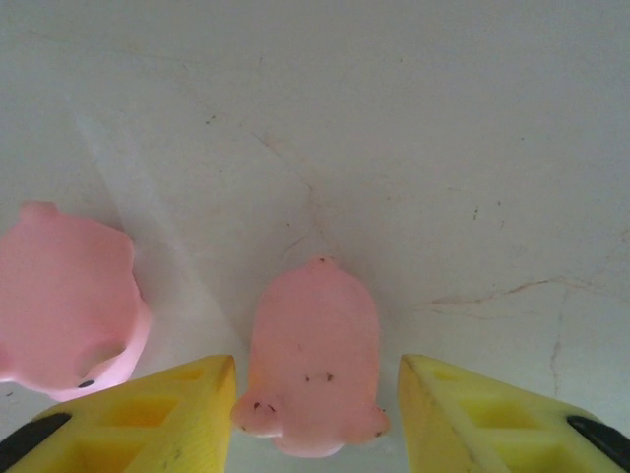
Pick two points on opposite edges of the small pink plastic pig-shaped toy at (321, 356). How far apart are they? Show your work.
Actual size: about 2.9 cm
Edge pixels: (249, 364), (378, 351)
Size in the image = sqrt((378 - 249)^2 + (364 - 351)^2) = 130 px
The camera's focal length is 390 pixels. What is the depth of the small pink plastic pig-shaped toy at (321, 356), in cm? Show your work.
Distance = focal length * actual size / size in the image = 390 * 2.9 / 130 = 8.7 cm
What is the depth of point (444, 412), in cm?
6.5
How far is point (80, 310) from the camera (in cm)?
8.3
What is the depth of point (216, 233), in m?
0.106
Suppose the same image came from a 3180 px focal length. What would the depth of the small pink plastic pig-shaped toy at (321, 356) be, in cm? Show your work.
Distance = focal length * actual size / size in the image = 3180 * 2.9 / 130 = 70.9 cm
